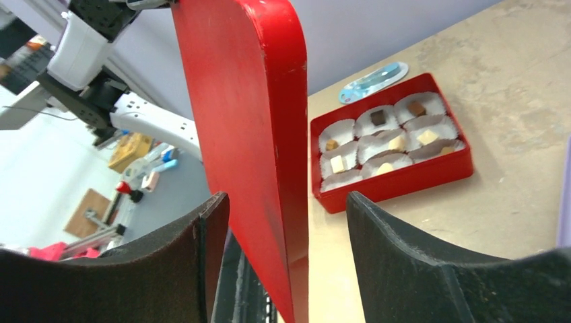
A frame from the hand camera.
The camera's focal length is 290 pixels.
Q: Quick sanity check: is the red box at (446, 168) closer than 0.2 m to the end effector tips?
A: no
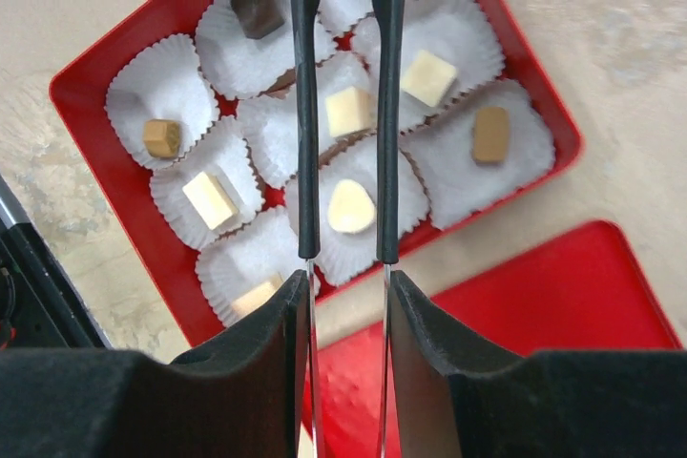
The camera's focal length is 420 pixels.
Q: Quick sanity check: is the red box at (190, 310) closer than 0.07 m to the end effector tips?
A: no
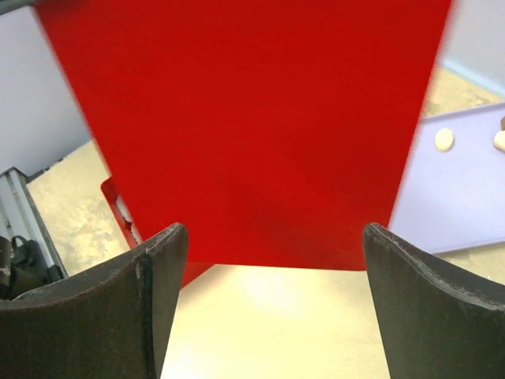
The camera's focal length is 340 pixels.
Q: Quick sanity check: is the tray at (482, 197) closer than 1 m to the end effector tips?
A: yes
